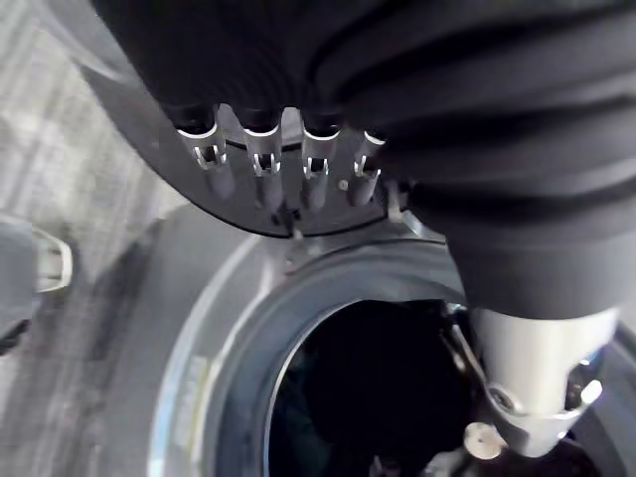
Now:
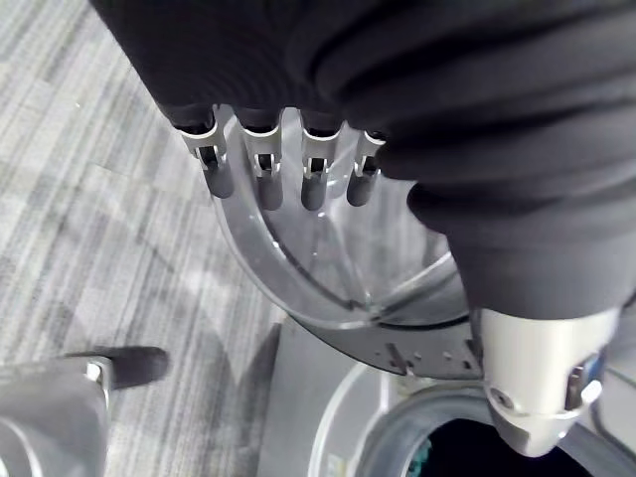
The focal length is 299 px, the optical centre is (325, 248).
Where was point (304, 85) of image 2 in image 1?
on the gripper
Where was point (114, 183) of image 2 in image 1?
out of view
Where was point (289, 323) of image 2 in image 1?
[178, 221]
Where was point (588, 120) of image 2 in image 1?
on the gripper
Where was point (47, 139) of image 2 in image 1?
out of view
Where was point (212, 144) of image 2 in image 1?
on the gripper
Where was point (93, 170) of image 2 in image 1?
out of view
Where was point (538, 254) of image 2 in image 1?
on the gripper
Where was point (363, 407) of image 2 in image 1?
[240, 295]
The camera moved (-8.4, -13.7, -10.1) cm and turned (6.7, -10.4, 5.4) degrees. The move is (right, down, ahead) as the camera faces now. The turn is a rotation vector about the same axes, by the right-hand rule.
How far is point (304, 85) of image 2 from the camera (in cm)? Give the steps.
Same point in image 1: it moves with the camera, so can't triangulate
Depth ≈ 6.9 cm
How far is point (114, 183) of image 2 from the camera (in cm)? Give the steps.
Same point in image 1: out of view, so can't triangulate
Depth ≈ 58.3 cm
